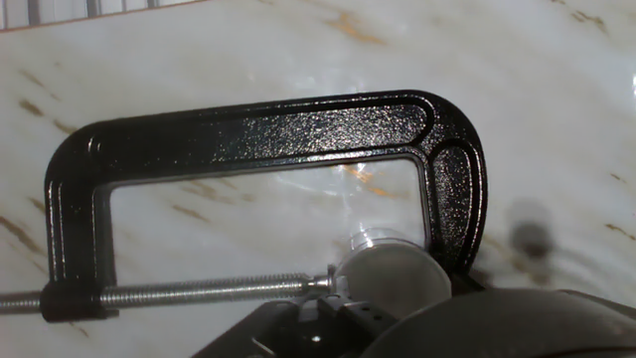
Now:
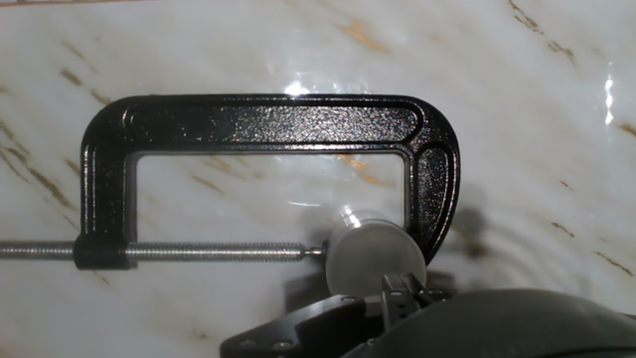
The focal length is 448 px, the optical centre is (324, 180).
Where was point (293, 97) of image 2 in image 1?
[278, 105]
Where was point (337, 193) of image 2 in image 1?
[341, 210]
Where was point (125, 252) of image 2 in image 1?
[100, 299]
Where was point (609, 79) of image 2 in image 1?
out of view
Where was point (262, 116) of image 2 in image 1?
[245, 130]
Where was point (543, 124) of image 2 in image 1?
[577, 108]
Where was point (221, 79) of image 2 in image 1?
[197, 92]
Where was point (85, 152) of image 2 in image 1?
[50, 189]
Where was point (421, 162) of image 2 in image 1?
[437, 165]
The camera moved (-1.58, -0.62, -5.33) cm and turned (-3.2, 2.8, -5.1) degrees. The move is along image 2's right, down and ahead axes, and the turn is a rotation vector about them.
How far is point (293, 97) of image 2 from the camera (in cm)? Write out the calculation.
In image 1: (278, 105)
Lens distortion: small
Corrected for the turn = (278, 105) rotated by (3.2, -2.8, 5.1) degrees = (263, 74)
Disparity in x = 263 - 293 = -30 px
Pixels from centre = 263 - 324 = -61 px
Depth = (focal length * move right - pixels from centre * move ahead) / disparity = (448 * (-1.58) - (-61) * (-5.33)) / (-30) = (-707.84 - 325.13) / (-30) = -1032.97 / (-30) = 34.4 cm
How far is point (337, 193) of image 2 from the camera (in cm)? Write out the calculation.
In image 1: (341, 210)
Lens distortion: small
Corrected for the turn = (341, 210) rotated by (3.2, -2.8, 5.1) degrees = (317, 185)
Disparity in x = 317 - 337 = -20 px
Pixels from centre = 317 - 324 = -7 px
Depth = (focal length * move right - pixels from centre * move ahead) / disparity = (448 * (-1.58) - (-7) * (-5.33)) / (-20) = (-707.84 - 37.31) / (-20) = -745.15 / (-20) = 37.3 cm
